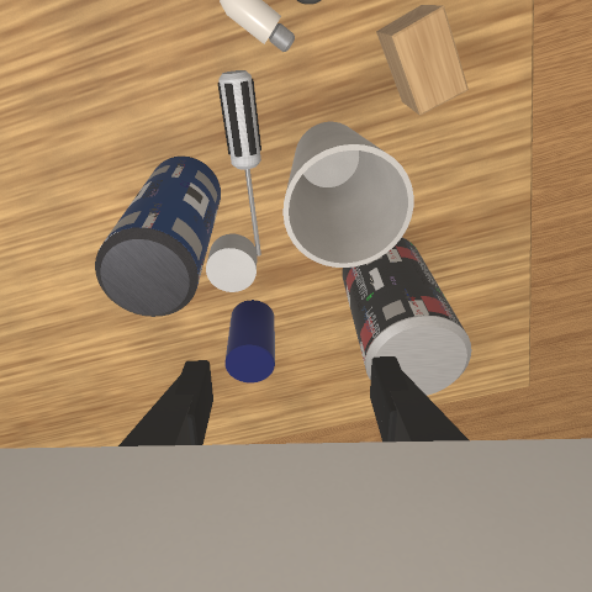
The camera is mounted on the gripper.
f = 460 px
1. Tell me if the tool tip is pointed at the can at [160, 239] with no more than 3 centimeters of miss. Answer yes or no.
no
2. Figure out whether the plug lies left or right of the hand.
left
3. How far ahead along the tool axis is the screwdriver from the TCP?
about 21.9 centimeters
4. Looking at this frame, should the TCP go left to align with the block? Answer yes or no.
no
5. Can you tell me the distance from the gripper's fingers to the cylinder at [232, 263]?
about 23.9 centimeters
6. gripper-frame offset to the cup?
right by 4.2 centimeters, up by 0.4 centimeters and forward by 22.3 centimeters
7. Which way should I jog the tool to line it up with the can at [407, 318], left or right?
right
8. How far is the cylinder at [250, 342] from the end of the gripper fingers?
about 23.0 centimeters
